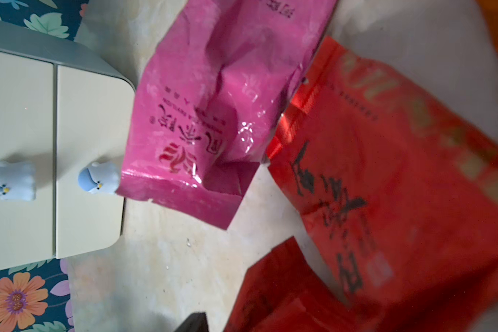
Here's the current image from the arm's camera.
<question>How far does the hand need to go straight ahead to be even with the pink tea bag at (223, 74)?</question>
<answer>3.8 cm.</answer>
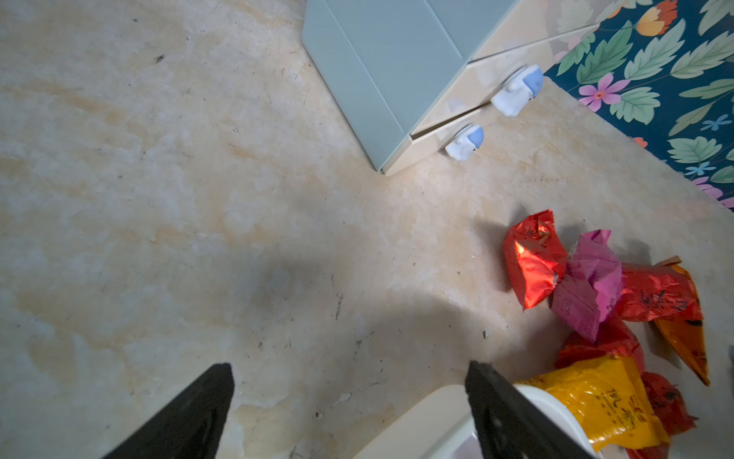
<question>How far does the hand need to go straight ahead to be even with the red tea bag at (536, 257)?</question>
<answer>11.1 cm.</answer>
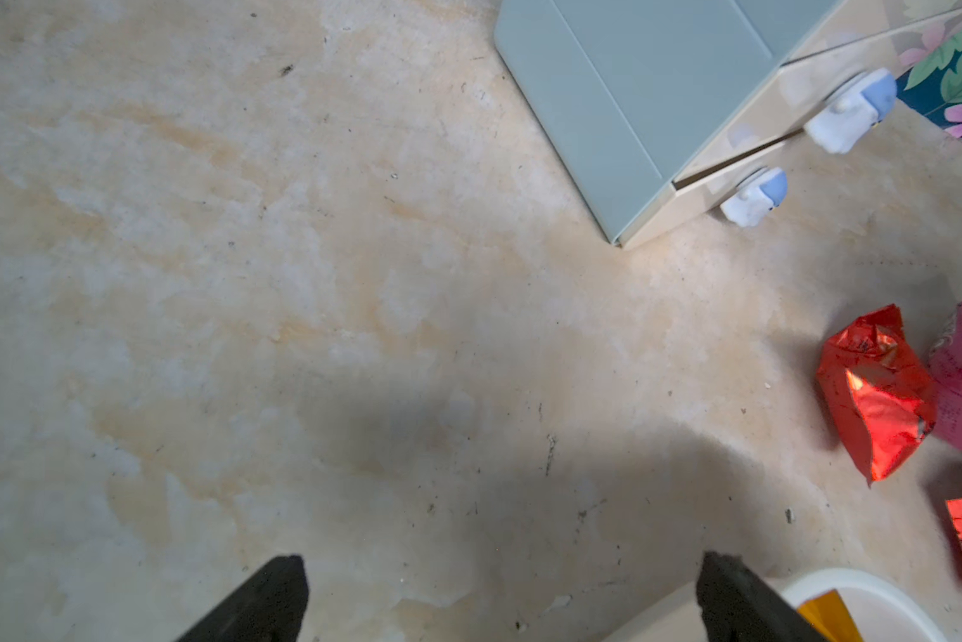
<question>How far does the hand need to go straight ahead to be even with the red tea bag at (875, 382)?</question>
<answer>10.8 cm.</answer>
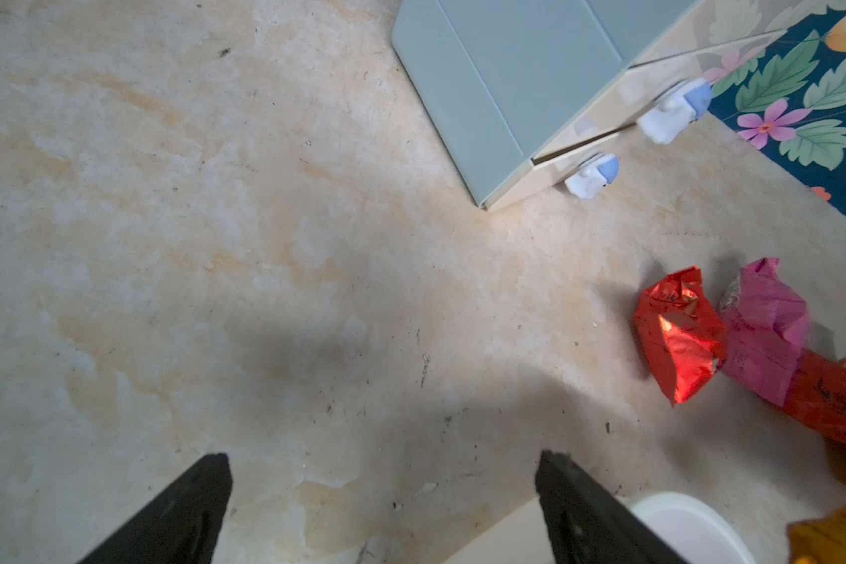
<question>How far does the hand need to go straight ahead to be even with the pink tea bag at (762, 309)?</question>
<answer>13.2 cm.</answer>
